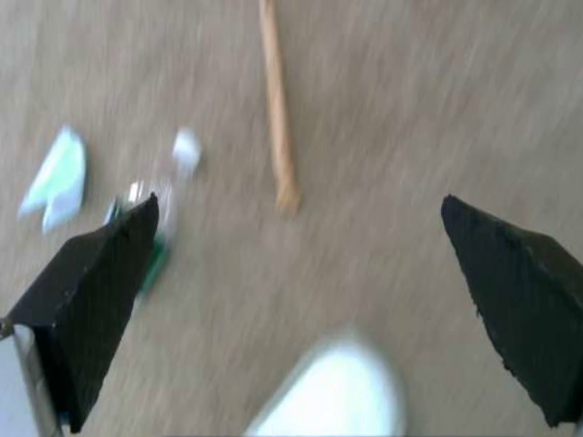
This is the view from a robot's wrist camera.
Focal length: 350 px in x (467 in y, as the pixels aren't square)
Of the two, the surface at (433, 43) and the surface at (273, 334), which is closest to the camera?
(a) the surface at (433, 43) (b) the surface at (273, 334)
b
distance camera the surface at (491, 111)
(a) 36.2 cm (b) 19.9 cm (c) 10.9 cm
a
Estimate depth: the surface at (541, 56).
(a) 20.6 cm (b) 6.5 cm (c) 11.6 cm (d) 36.6 cm
d
What's the range from the camera to the surface at (313, 181)?
(a) 12.1 cm (b) 39.7 cm (c) 6.7 cm (d) 21.9 cm
b
How far apart are the surface at (541, 56) and the surface at (313, 181) in real space, point to point?
(a) 25.4 cm (b) 3.2 cm (c) 6.4 cm (d) 12.8 cm
a
